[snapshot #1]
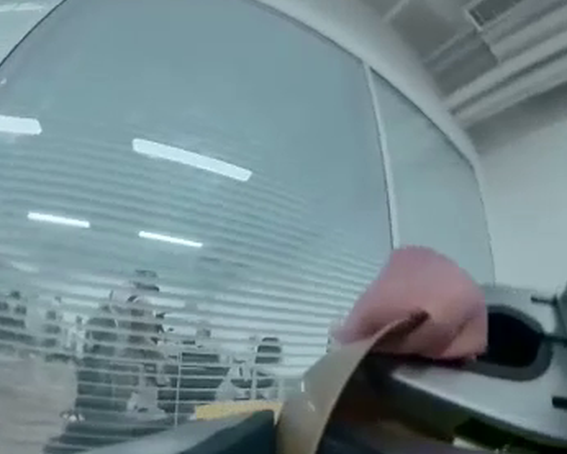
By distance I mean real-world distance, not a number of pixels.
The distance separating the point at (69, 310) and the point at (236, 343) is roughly 278 millimetres.
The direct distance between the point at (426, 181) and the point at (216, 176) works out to 852 millimetres.
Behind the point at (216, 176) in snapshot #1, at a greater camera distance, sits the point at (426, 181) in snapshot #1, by 468 millimetres.
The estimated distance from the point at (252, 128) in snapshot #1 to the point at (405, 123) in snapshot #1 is 776 millimetres.
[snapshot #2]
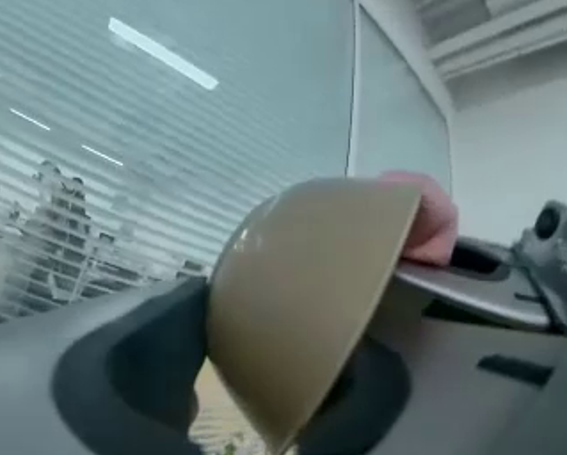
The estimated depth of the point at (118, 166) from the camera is 349 millimetres.
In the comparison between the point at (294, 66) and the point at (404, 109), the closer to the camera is the point at (294, 66).
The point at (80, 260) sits 325 millimetres from the camera.
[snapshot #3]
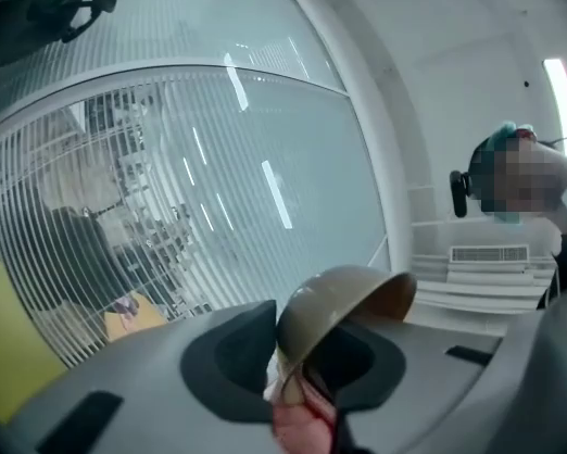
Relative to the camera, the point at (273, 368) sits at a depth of 464 millimetres.
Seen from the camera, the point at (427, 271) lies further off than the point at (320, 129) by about 954 millimetres.
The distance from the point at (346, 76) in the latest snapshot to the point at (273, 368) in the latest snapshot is 1651 millimetres.
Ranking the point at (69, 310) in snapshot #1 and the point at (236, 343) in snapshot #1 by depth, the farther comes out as the point at (236, 343) in snapshot #1.
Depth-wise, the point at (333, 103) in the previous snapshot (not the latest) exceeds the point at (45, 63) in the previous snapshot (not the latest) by 468 millimetres.
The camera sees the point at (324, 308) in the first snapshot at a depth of 504 millimetres.
